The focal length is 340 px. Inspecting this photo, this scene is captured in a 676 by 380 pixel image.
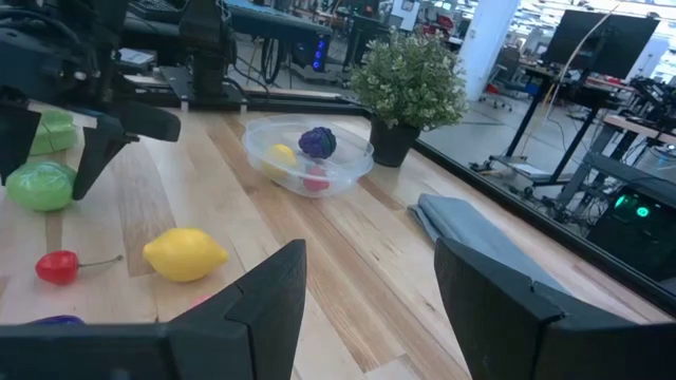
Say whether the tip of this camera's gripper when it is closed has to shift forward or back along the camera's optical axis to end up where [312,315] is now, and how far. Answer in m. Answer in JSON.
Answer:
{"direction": "forward", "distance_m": 0.174}

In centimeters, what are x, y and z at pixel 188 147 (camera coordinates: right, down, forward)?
(-21.5, -6.4, 48.6)

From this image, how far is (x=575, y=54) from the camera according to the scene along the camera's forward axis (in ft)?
9.237

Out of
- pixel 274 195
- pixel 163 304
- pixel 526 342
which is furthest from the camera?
pixel 274 195

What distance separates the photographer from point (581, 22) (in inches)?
110.79

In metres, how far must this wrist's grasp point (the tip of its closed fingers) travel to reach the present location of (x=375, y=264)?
0.259

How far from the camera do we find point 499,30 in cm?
392.3

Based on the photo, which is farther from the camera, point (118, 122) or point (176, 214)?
point (176, 214)

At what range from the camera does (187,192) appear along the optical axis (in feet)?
1.284

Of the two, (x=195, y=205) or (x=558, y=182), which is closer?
(x=195, y=205)

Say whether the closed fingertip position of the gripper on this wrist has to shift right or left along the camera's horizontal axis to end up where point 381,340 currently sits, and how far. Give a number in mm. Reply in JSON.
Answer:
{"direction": "right", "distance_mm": 23}

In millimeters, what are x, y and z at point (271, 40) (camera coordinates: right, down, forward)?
(-226, -504, 1140)

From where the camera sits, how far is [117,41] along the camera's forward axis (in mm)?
303

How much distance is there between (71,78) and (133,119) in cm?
5.4

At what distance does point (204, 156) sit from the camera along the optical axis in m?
0.473

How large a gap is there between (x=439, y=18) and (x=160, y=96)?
4.518 m

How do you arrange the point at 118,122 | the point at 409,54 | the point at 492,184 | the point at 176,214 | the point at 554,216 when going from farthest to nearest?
1. the point at 554,216
2. the point at 492,184
3. the point at 409,54
4. the point at 176,214
5. the point at 118,122

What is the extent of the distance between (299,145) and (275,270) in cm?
46.8

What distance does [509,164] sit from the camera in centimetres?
334.7

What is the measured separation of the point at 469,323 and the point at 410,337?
0.733 feet

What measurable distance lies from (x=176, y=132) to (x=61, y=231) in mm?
129

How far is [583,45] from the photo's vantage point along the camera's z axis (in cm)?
280.0

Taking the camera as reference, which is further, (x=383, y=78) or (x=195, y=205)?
(x=383, y=78)

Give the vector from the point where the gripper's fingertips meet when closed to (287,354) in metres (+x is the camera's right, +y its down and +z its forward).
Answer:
(-0.023, 0.021, -0.025)

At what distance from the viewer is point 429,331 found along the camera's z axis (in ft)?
0.977

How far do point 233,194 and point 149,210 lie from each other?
0.306ft

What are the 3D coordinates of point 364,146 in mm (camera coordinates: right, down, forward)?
(39, -71, 533)
